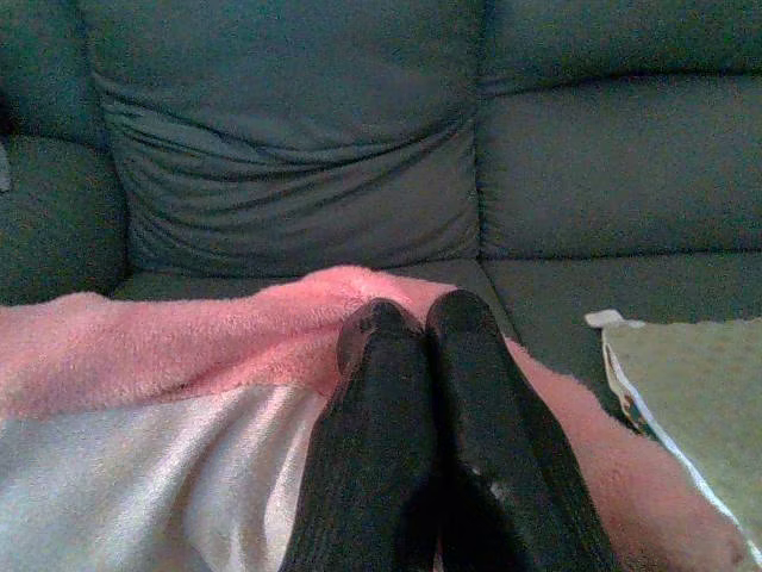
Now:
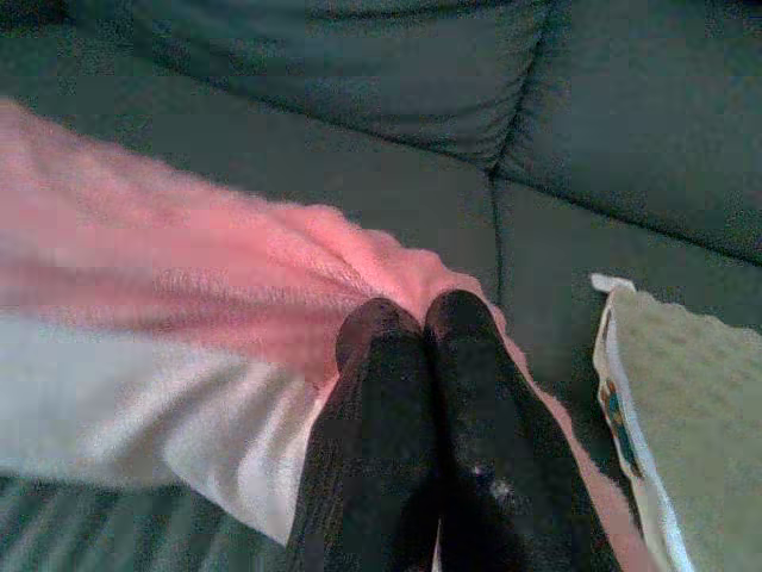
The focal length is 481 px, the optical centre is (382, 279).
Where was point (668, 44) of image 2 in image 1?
[567, 131]
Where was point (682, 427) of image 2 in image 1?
[681, 412]
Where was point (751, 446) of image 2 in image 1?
[727, 407]
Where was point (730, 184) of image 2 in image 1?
[652, 206]
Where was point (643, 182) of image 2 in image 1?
[592, 227]
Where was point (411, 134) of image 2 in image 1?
[412, 256]
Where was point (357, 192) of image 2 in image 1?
hidden
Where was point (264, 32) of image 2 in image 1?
[287, 230]
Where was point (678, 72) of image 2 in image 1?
[581, 147]
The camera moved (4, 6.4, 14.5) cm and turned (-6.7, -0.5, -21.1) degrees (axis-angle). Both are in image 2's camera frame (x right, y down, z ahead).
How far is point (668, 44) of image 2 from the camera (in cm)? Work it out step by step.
Same point in image 1: (567, 131)
Lens distortion: small
Corrected for the turn = (567, 131) rotated by (6.7, 0.5, 21.1) degrees = (631, 150)
Parallax in y = 150 - 44 = 106 px
Pixels from centre = 150 - 279 = -129 px
Depth = (focal length · move down - pixels from centre · move ahead) / parallax = (481 · 6.4 - (-129) · 14.5) / 106 = (3078.4 - (-1870.5)) / 106 = 4948.9 / 106 = 46.7 cm
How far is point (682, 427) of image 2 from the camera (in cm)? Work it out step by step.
Same point in image 1: (681, 412)
Lens distortion: small
Corrected for the turn = (681, 412) rotated by (6.7, 0.5, 21.1) degrees = (620, 450)
Parallax in x = 620 - 682 = -62 px
Pixels from centre = 620 - 382 = 238 px
Depth = (focal length · move right - pixels from centre · move ahead) / parallax = (481 · 4 - 238 · 14.5) / (-62) = (1924 - 3451) / (-62) = -1527 / (-62) = 24.6 cm
